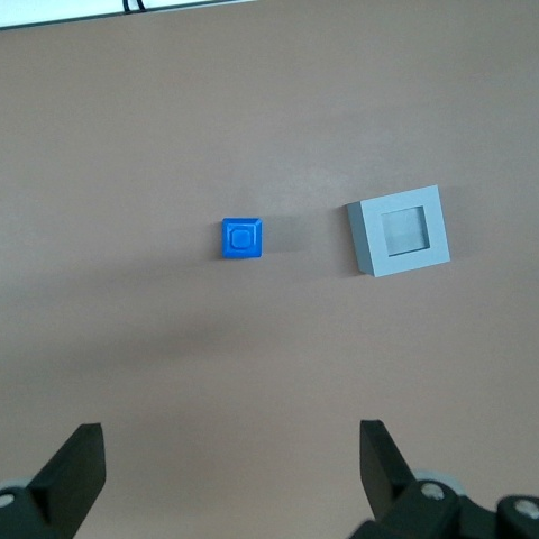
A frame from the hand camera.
My fingers need to get to the pale blue-gray block at (x=399, y=229). Left or right, up or down, forward or back, by how much each?
A) right by 16.6 cm; down by 5.5 cm; forward by 36.0 cm
B) right by 16.6 cm; up by 5.5 cm; forward by 36.0 cm
C) left by 16.6 cm; up by 5.5 cm; forward by 36.0 cm
D) left by 16.6 cm; down by 5.5 cm; forward by 36.0 cm
Answer: B) right by 16.6 cm; up by 5.5 cm; forward by 36.0 cm
